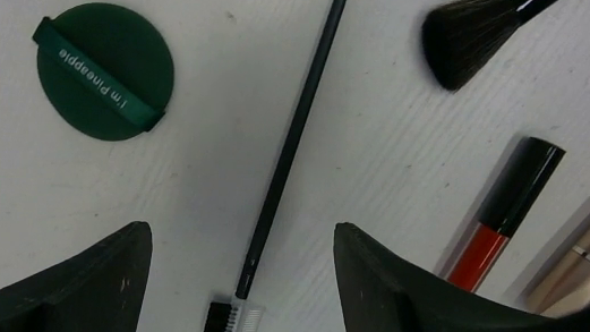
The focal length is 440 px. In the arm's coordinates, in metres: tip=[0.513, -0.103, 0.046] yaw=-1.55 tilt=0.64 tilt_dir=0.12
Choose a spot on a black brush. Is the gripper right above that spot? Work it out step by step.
Black brush: at (464, 31)
Where the gripper would land: (250, 200)
Offset right in the image ~ 0.077 m
Offset up in the image ~ 0.065 m
Image right, in the arm's axes = (cos(yaw), sin(yaw)) = (cos(-1.55), sin(-1.55)) = (0.021, -1.000)
Image up, in the arm's axes = (-sin(yaw), cos(yaw)) = (1.000, 0.021)
Move = offset right * image right + offset up * image up = 0.077 * (0.021, -1.000) + 0.065 * (1.000, 0.021) = (0.067, -0.076) m
New position = tip + move = (0.513, -0.103) + (0.067, -0.076) = (0.580, -0.179) m
Length of the move = sqrt(0.067**2 + (-0.076)**2) = 0.101 m
Lined up (within 0.02 m)? 0.101 >= 0.02, so no
